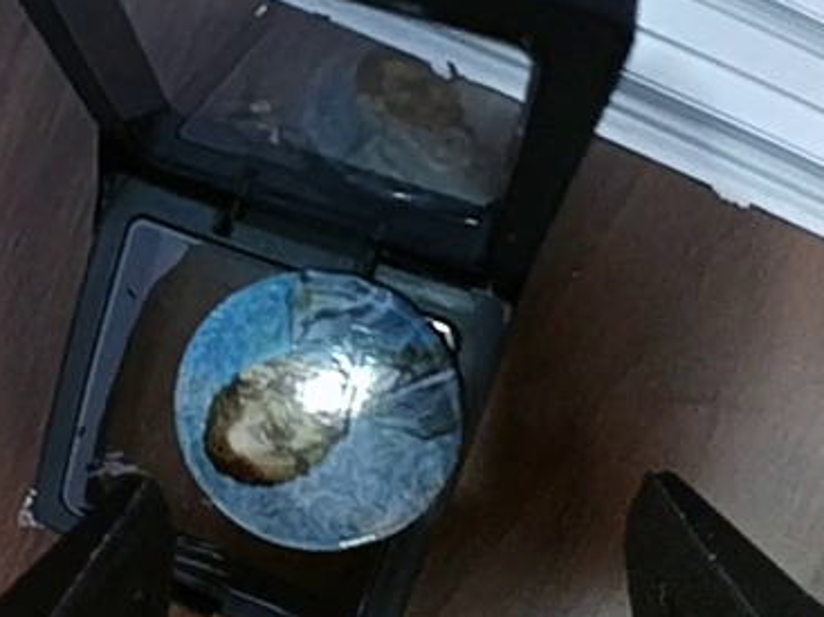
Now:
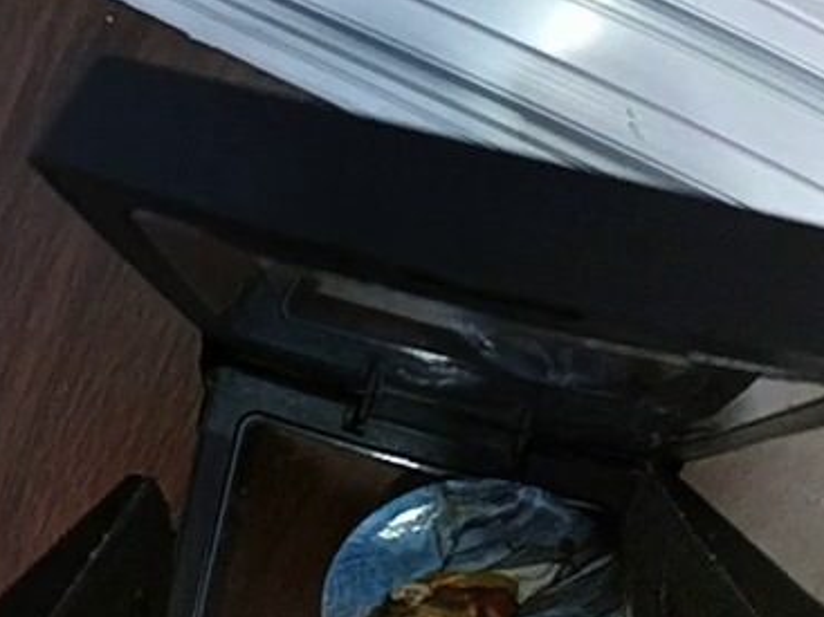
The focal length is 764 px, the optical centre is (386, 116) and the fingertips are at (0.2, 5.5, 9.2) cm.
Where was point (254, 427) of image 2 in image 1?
[141, 230]
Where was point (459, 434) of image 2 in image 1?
[318, 242]
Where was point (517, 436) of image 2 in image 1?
[369, 246]
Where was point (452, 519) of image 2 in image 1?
[305, 305]
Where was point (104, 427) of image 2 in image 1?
[29, 279]
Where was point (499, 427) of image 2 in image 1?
[354, 237]
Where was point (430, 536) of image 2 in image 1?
[283, 320]
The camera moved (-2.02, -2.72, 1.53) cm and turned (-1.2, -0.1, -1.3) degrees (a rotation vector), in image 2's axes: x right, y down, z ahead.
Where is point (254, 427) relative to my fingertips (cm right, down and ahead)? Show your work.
In image 1: (141, 230)
Lens distortion: large, but it has little effect on this depth
Without the rotation = (141, 230) rotated by (1.2, 0.1, 1.3) degrees = (141, 208)
Shift in y = 208 - 427 = -219 px
Pixels from centre = 208 - 116 = 92 px
Depth = (focal length · move down - pixels from centre · move ahead) / shift = (764 · (-2.72) - 92 · 1.53) / (-219) = (-2078.08 - 140.76) / (-219) = -2218.84 / (-219) = 10.1 cm
Right of the camera ≈ -1.9 cm
Down from the camera ≈ 4.4 cm
From the fingertips = (right, down, depth) - fingertips = (-1.9, 4.4, 10.1) - (0.2, 5.5, 9.2) = (-2.1, -1.1, 0.9) cm
Between the fingers? maybe
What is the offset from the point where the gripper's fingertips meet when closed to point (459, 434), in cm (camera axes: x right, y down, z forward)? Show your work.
In image 1: (318, 242)
Lens distortion: too large to triangulate
Estimated depth ≈ 9.4 cm
Right of the camera ≈ 1.0 cm
Down from the camera ≈ 4.2 cm
From the fingertips = (right, down, depth) - fingertips = (1.0, 4.2, 9.4) - (0.2, 5.5, 9.2) = (0.8, -1.3, 0.2) cm
Between the fingers? maybe
